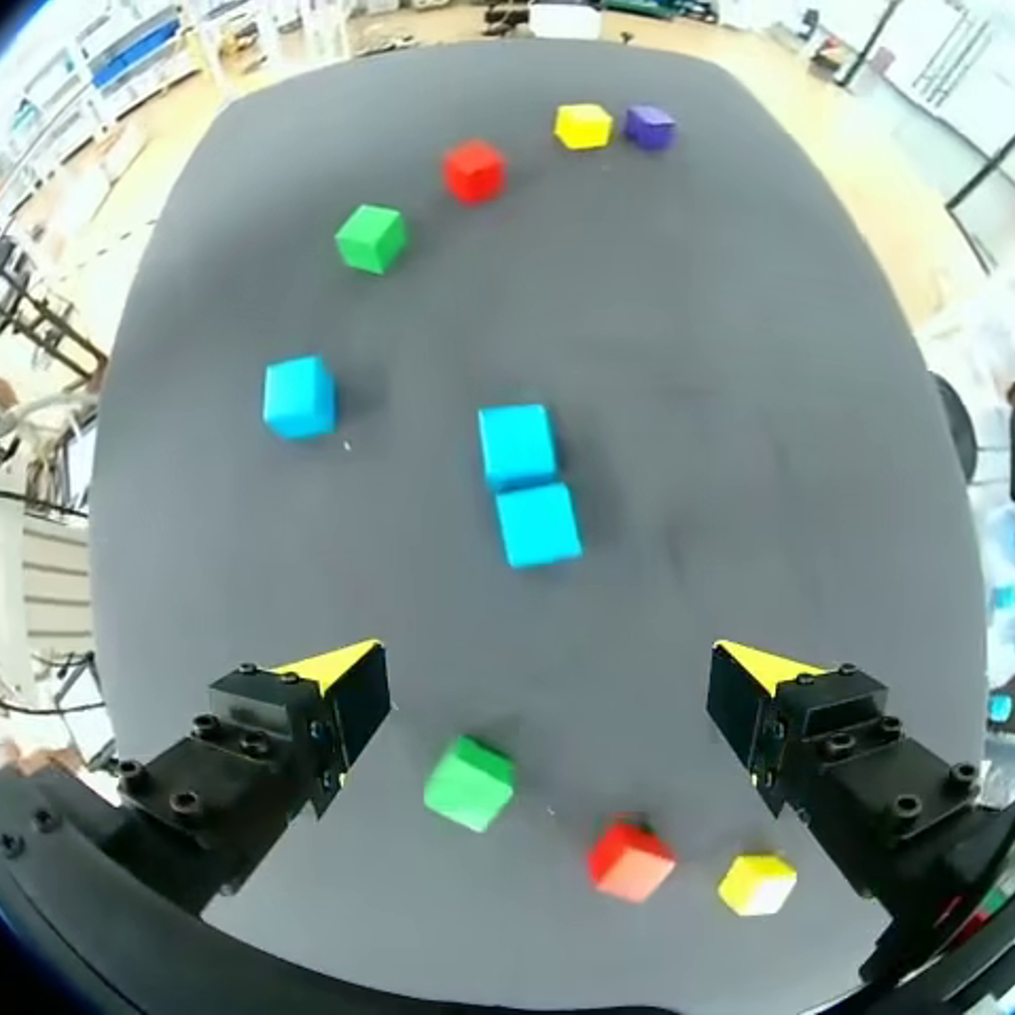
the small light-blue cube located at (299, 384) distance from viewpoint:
19 centimeters
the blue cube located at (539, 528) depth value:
19 centimeters
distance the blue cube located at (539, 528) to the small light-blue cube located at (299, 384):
14 centimeters
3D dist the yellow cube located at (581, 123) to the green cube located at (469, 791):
43 centimeters
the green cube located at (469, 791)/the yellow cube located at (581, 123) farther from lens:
The yellow cube
